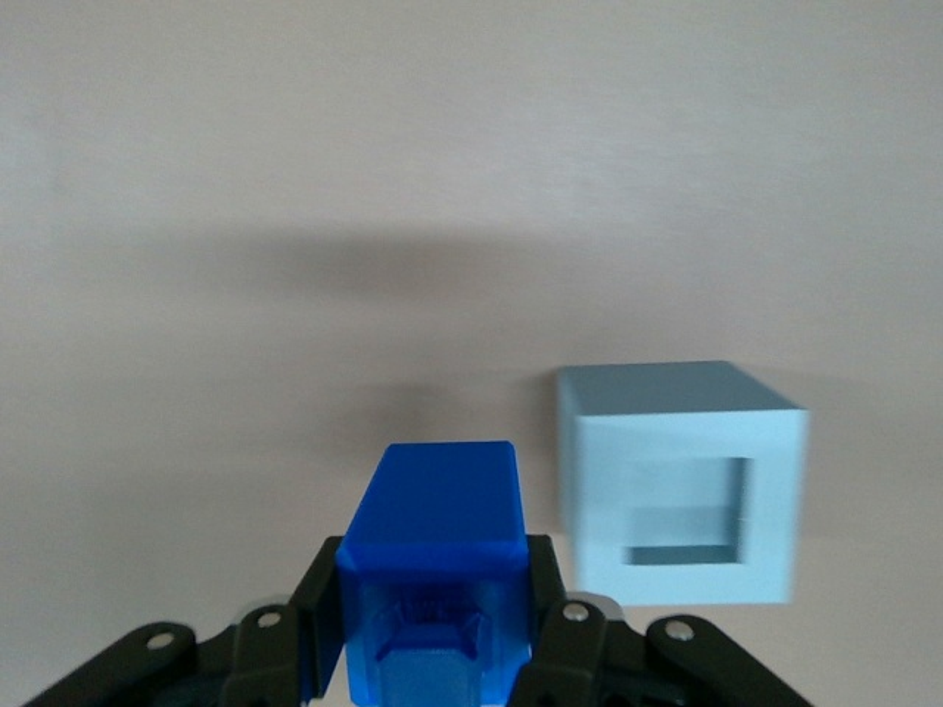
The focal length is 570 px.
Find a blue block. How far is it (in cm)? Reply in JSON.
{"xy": [433, 560], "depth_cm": 12.6}
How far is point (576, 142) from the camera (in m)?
0.279
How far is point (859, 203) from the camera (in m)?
0.283
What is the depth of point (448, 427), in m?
0.316
